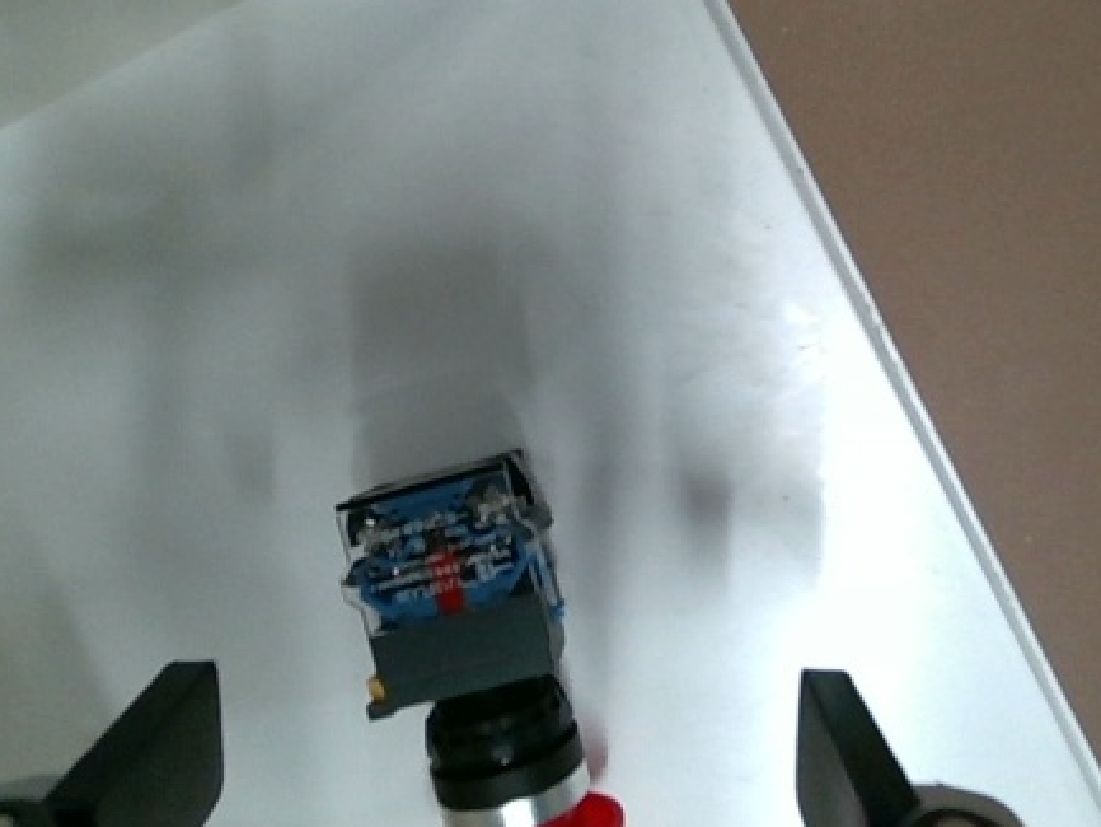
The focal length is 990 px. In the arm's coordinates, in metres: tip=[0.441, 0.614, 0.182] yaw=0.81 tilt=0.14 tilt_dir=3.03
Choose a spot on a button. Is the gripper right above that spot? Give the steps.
Button: pixel (464, 688)
Where the gripper would land: (531, 658)
Error right in the picture ≈ -0.013 m
Error up in the picture ≈ -0.005 m
Picture right, in the arm's axes = (cos(yaw), sin(yaw)) = (cos(0.81), sin(0.81)) = (0.689, 0.724)
Picture up, in the arm's axes = (-sin(yaw), cos(yaw)) = (-0.724, 0.689)
Move = error right × picture right + error up × picture up = -0.013 × (0.689, 0.724) + (-0.005) × (-0.724, 0.689) = (-0.005, -0.013) m
New position = tip + move = (0.441, 0.614) + (-0.005, -0.013) = (0.436, 0.601) m
Length of the move = √((-0.005)² + (-0.013)²) = 0.014 m
Lined up (within 0.02 m)? 0.014 < 0.02, so yes
